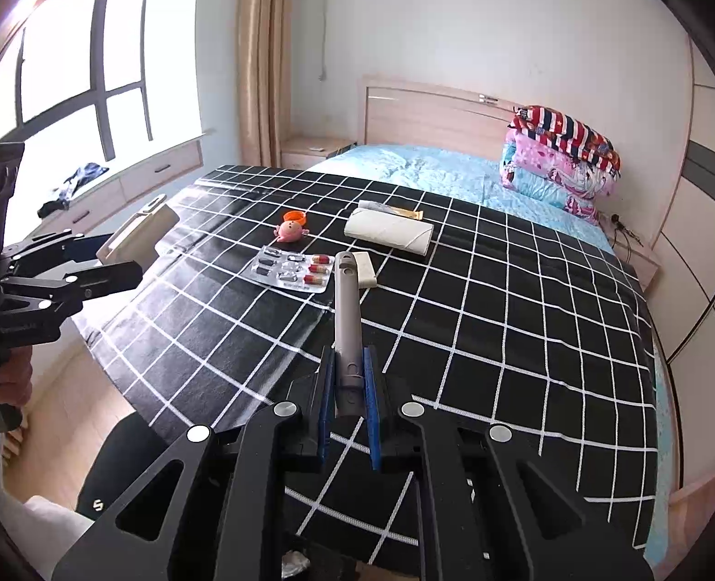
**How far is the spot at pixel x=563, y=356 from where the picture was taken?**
From the lens, the spot at pixel x=563, y=356 is about 0.214 m away.

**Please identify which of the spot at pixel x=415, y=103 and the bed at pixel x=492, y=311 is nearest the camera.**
In the comparison between the spot at pixel x=415, y=103 and the bed at pixel x=492, y=311, the closer to the camera is the bed at pixel x=492, y=311.

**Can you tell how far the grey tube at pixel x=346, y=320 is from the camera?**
The scene depth at the grey tube at pixel x=346, y=320 is 0.126 m.

